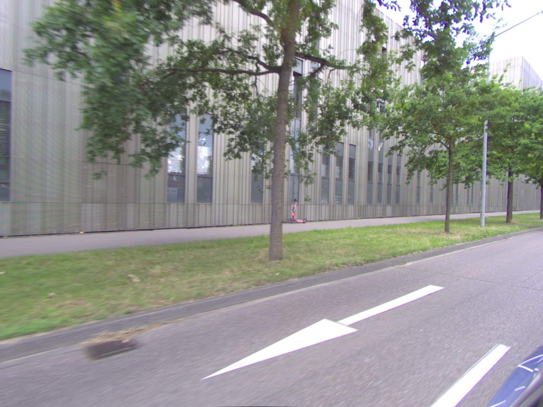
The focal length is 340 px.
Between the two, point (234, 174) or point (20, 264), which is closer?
point (20, 264)

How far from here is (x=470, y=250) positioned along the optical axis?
1063 cm

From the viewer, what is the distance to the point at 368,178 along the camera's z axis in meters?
22.4

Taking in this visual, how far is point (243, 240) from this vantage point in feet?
34.7

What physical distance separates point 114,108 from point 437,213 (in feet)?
101

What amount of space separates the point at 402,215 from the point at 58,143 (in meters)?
22.8

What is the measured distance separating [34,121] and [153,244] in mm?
5210

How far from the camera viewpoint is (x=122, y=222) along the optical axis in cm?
1170

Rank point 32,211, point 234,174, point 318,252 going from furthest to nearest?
point 234,174
point 32,211
point 318,252

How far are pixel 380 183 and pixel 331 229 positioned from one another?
11.4 m

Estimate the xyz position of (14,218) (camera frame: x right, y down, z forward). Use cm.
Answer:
(-755, 44, 961)

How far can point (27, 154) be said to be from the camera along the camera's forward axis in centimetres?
975

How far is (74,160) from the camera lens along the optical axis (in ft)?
34.7

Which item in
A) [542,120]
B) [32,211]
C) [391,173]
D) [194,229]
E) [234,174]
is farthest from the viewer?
[391,173]

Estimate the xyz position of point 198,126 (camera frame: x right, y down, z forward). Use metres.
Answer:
(-3.01, -3.05, 13.74)

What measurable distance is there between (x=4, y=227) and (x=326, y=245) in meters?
9.35

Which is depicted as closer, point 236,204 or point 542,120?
point 236,204

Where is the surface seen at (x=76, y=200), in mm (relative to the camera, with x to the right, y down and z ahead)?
(-6349, -89, 10728)

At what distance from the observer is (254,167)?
11.3m

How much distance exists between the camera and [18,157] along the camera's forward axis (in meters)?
9.60

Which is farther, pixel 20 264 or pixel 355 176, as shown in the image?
pixel 355 176

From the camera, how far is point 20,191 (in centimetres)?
967

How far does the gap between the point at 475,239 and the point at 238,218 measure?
9298mm
